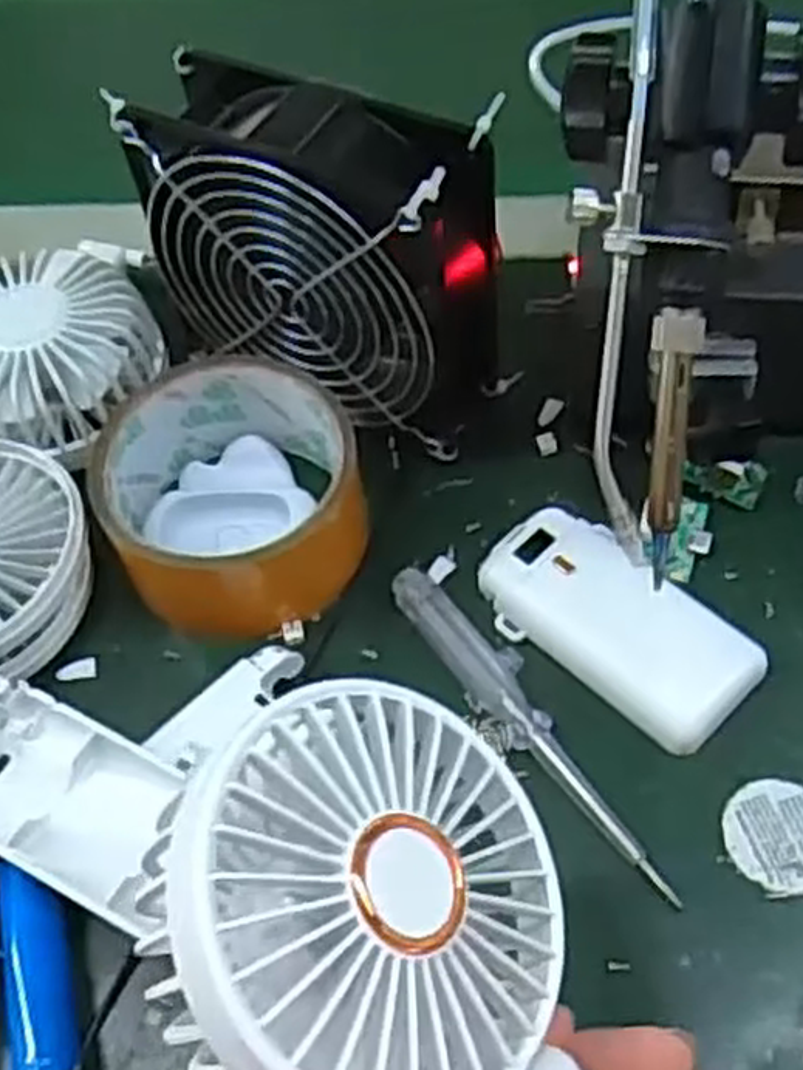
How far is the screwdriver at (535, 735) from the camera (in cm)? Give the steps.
Edge pixels: (411, 567), (670, 904)
Actual span across the view ≈ 13.3 cm
Span in pixels = sqrt((670 - 411)^2 + (904 - 567)^2) = 425 px
Focal length ≈ 1150 px
Depth = focal length * actual span / span in pixels = 1150 * 13.3 / 425 = 36.0 cm
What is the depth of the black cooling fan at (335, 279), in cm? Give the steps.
Edge pixels: (101, 100), (505, 100)
Actual span across the view ≈ 14.0 cm
Span in pixels = 505 - 101 = 404 px
Depth = focal length * actual span / span in pixels = 1150 * 14.0 / 404 = 39.9 cm
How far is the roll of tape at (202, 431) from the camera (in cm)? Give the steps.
Edge pixels: (89, 500), (368, 502)
Actual span across the view ≈ 9.6 cm
Span in pixels = sqrt((368 - 89)^2 + (502 - 500)^2) = 279 px
Depth = focal length * actual span / span in pixels = 1150 * 9.6 / 279 = 39.6 cm
